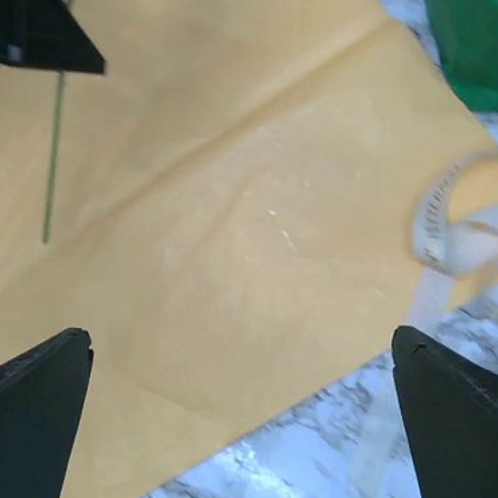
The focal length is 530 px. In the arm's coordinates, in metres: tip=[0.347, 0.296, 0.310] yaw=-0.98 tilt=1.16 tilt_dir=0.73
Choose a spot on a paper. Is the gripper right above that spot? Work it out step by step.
Paper: at (261, 142)
Where the gripper would land: (361, 387)
Offset right in the image ≈ -0.076 m
Offset up in the image ≈ 0.220 m
Image right, in the arm's axes = (cos(yaw), sin(yaw)) = (cos(-0.98), sin(-0.98)) = (0.557, -0.830)
Image up, in the arm's axes = (-sin(yaw), cos(yaw)) = (0.830, 0.557)
Move = offset right × image right + offset up × image up = -0.076 × (0.557, -0.830) + 0.220 × (0.830, 0.557) = (0.140, 0.186) m
Goal = tip + move = (0.347, 0.296) + (0.140, 0.186) = (0.487, 0.482) m
Distance to move = √(0.140² + 0.186²) = 0.233 m
Lined up (within 0.02 m)? 0.233 ≥ 0.02, so no
